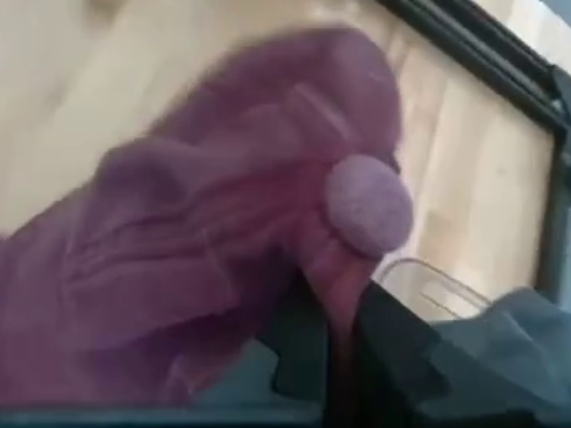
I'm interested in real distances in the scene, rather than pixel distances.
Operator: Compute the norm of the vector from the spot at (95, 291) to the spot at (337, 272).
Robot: About 2.4 inches.
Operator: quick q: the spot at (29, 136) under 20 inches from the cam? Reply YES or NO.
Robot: YES.
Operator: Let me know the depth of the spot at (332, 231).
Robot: About 4.1 inches.
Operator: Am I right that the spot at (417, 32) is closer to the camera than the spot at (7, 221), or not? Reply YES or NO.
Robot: NO.
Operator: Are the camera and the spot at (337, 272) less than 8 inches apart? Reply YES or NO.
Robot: YES.
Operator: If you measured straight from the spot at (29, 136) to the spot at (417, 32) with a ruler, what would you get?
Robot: About 16.6 inches.
